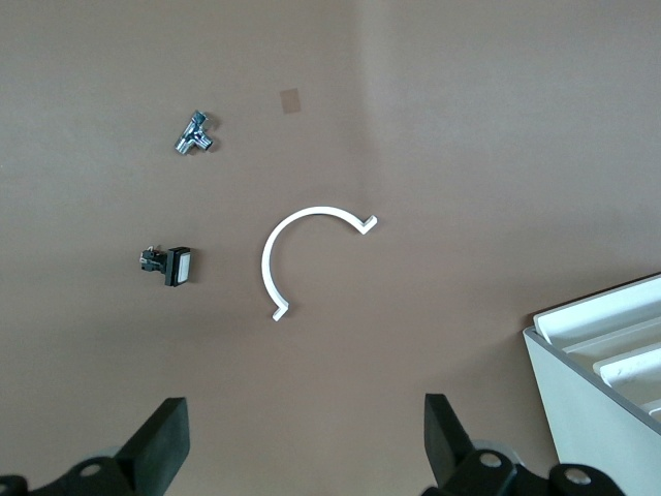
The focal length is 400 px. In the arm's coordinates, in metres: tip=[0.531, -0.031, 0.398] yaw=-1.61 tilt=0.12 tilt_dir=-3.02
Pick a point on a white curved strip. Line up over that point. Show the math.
White curved strip: at (315, 211)
Spot straight below the gripper: (320, 238)
Gap right in the picture ≈ -0.006 m
Gap up in the picture ≈ 0.040 m
Picture right, in the arm's axes = (cos(yaw), sin(yaw)) = (cos(-1.61), sin(-1.61)) = (-0.039, -0.999)
Picture up, in the arm's axes = (-sin(yaw), cos(yaw)) = (0.999, -0.039)
Move = gap right × picture right + gap up × picture up = -0.006 × (-0.039, -0.999) + 0.040 × (0.999, -0.039) = (0.040, 0.004) m
Target = tip + move = (0.531, -0.031) + (0.040, 0.004) = (0.571, -0.027) m
Distance to move = √(0.040² + 0.004²) = 0.040 m
Already lined up (within 0.02 m)? 0.040 ≥ 0.02, so no
